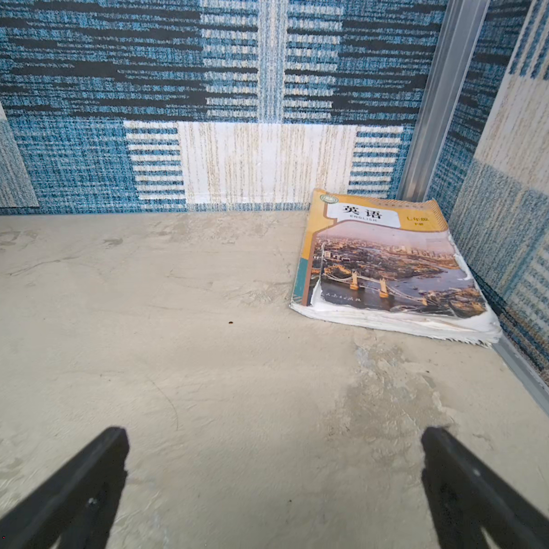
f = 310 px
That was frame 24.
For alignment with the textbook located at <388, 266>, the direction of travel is right.
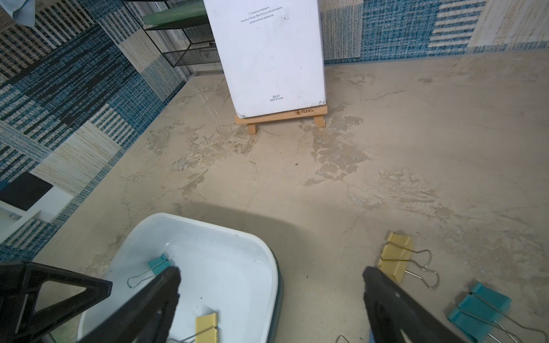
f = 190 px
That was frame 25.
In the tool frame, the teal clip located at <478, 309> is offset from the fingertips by 20.9 centimetres to the right, 11.7 centimetres down and 5.5 centimetres forward.
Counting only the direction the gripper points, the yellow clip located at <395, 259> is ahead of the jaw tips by 10.1 centimetres.
